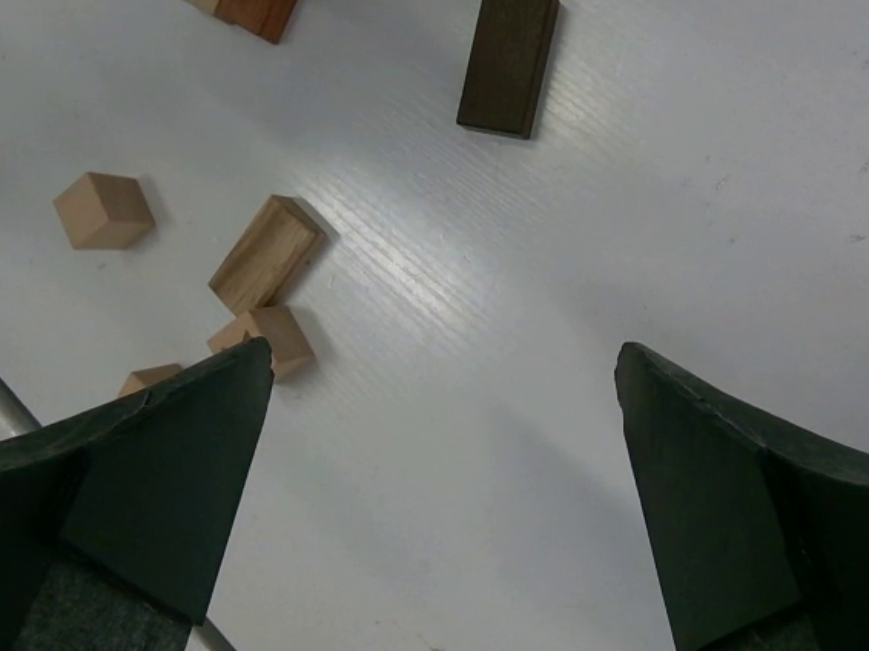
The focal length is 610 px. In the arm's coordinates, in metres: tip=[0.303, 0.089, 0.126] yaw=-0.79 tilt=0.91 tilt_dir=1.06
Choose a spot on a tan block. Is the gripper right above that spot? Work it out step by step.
Tan block: pixel (105, 214)
Spot straight below the gripper: (544, 318)
Error right in the picture ≈ -0.218 m
Error up in the picture ≈ 0.048 m
Picture right, in the arm's axes = (cos(yaw), sin(yaw)) = (cos(-0.79), sin(-0.79)) = (0.704, -0.710)
Picture up, in the arm's axes = (-sin(yaw), cos(yaw)) = (0.710, 0.704)
Move = error right × picture right + error up × picture up = -0.218 × (0.704, -0.710) + 0.048 × (0.710, 0.704) = (-0.119, 0.189) m
Goal = tip + move = (0.303, 0.089) + (-0.119, 0.189) = (0.184, 0.278) m
Length of the move = √((-0.119)² + 0.189²) = 0.223 m
Lined up (within 0.02 m)? 0.223 ≥ 0.02, so no
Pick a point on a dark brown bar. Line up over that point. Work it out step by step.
Dark brown bar: pixel (518, 14)
Spot straight below the gripper: (544, 318)
Error right in the picture ≈ -0.008 m
Error up in the picture ≈ 0.124 m
Picture right, in the arm's axes = (cos(yaw), sin(yaw)) = (cos(-0.79), sin(-0.79)) = (0.704, -0.710)
Picture up, in the arm's axes = (-sin(yaw), cos(yaw)) = (0.710, 0.704)
Move = error right × picture right + error up × picture up = -0.008 × (0.704, -0.710) + 0.124 × (0.710, 0.704) = (0.082, 0.093) m
Goal = tip + move = (0.303, 0.089) + (0.082, 0.093) = (0.385, 0.182) m
Length of the move = √(0.082² + 0.093²) = 0.124 m
Lined up to begin with (within 0.02 m)? 0.124 ≥ 0.02, so no
